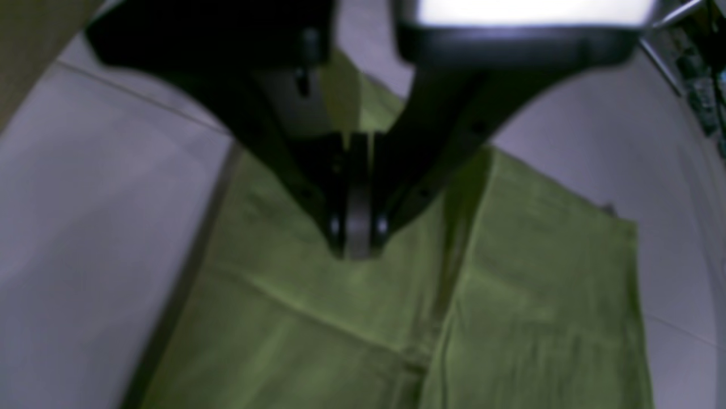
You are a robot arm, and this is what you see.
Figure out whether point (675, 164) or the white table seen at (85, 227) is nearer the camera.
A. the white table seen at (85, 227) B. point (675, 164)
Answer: A
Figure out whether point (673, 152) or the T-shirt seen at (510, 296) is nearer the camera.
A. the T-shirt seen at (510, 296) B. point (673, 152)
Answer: A
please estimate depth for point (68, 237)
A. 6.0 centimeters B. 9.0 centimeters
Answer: B
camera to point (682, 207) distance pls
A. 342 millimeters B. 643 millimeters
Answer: A
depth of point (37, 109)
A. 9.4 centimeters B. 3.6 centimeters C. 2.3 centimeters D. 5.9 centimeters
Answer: A
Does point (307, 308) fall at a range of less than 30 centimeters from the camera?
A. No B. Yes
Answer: B
